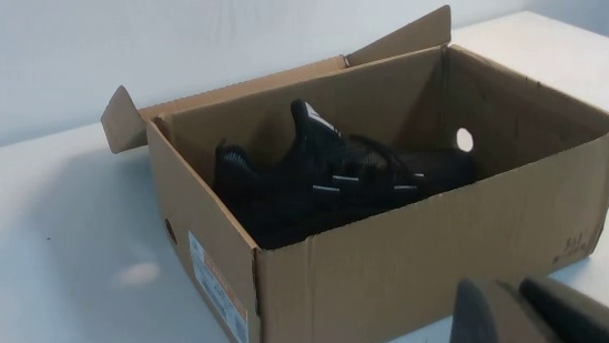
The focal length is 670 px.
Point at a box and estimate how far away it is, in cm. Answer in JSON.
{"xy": [306, 304], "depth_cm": 43.9}
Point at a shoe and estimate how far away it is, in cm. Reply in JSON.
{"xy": [334, 181], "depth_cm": 56.8}
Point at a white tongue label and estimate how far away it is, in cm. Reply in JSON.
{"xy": [312, 112], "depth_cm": 57.0}
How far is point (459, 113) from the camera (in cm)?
66.3
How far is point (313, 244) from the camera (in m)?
0.414
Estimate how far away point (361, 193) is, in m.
0.576
